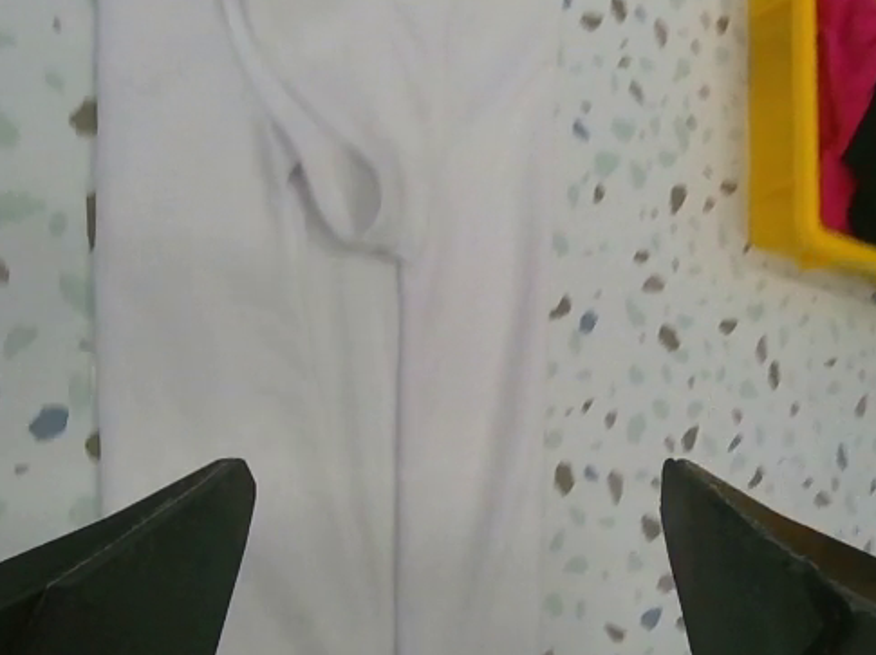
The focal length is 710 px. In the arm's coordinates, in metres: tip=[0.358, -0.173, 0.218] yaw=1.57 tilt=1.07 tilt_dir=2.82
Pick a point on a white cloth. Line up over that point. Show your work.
White cloth: at (250, 338)
Spot straight below the gripper: (241, 462)
Gap right in the image ≈ 0.001 m
Gap up in the image ≈ 0.059 m
Image right, in the arm's axes = (cos(yaw), sin(yaw)) = (cos(1.57), sin(1.57)) = (0.001, 1.000)
Image up, in the arm's axes = (-sin(yaw), cos(yaw)) = (-1.000, 0.001)
Move = gap right × image right + gap up × image up = 0.001 × (0.001, 1.000) + 0.059 × (-1.000, 0.001) = (-0.059, 0.001) m
New position = tip + move = (0.358, -0.173) + (-0.059, 0.001) = (0.299, -0.172) m
Length of the move = √((-0.059)² + 0.001²) = 0.059 m
Already lined up (within 0.02 m)? 0.059 ≥ 0.02, so no
